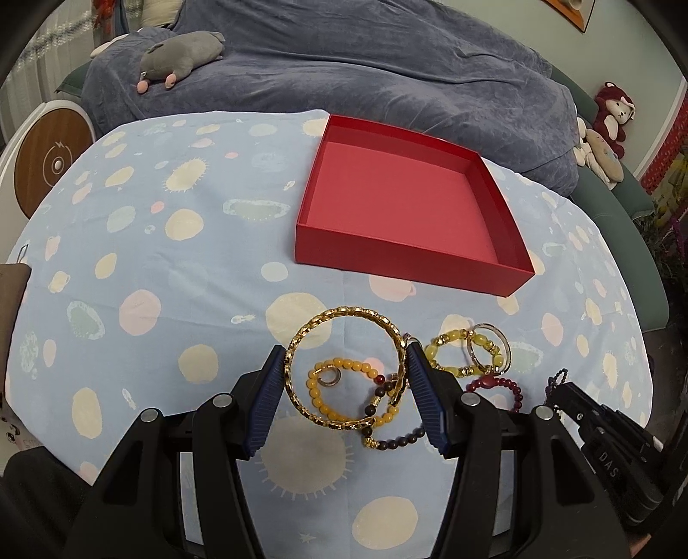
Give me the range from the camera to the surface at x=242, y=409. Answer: It's 7.0 centimetres away.
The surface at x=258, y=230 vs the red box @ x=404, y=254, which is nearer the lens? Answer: The red box @ x=404, y=254 is nearer.
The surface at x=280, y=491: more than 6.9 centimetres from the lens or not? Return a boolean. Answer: True
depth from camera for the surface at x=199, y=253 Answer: Roughly 22.6 centimetres.
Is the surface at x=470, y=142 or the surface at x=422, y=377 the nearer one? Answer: The surface at x=422, y=377 is closer.
